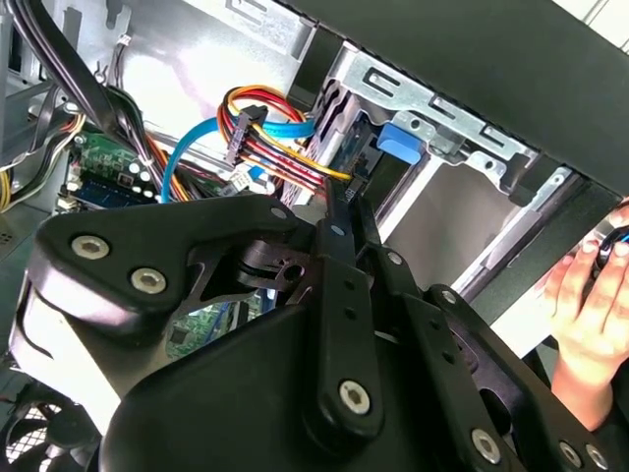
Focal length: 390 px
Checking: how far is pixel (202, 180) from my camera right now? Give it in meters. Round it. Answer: About 0.28 m
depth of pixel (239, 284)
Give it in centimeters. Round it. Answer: About 11 cm
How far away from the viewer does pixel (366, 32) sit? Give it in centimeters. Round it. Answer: About 11 cm
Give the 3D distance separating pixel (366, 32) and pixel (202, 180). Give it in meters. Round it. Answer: About 0.19 m
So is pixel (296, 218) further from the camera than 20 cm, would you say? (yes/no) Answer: No
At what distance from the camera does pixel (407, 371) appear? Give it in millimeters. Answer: About 86 mm
